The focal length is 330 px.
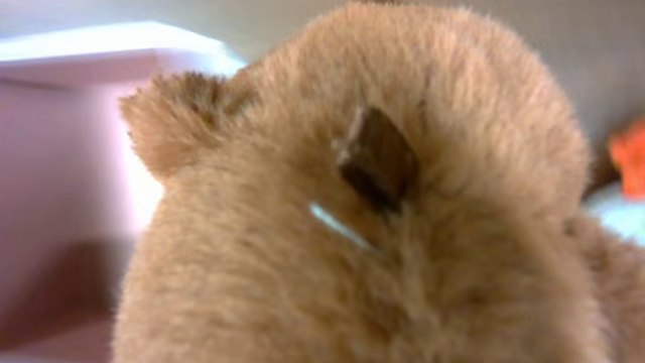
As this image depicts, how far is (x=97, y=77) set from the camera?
8.88 inches

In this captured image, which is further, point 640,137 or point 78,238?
point 78,238

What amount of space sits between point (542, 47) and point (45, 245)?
39.3 cm

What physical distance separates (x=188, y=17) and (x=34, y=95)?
14.2 centimetres

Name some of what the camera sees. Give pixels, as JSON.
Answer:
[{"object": "brown plush toy", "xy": [353, 222]}]

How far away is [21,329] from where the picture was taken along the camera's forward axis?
0.25 m

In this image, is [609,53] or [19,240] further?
[19,240]

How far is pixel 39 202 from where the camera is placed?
0.861 feet

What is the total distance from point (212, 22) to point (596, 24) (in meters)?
0.24

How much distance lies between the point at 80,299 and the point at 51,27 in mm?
223

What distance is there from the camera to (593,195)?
8.09 inches

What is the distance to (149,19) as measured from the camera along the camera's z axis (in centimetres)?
23.8

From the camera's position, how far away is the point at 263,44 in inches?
8.94

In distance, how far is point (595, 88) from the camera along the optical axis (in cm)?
19.8

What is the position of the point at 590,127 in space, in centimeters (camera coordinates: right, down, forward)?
(16.8, -3.3, 20.1)

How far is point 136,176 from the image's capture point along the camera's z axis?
0.26 metres

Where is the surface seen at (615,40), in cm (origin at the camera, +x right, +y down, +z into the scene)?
(17.6, -8.3, 19.3)

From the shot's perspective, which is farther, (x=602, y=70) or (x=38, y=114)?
(x=38, y=114)
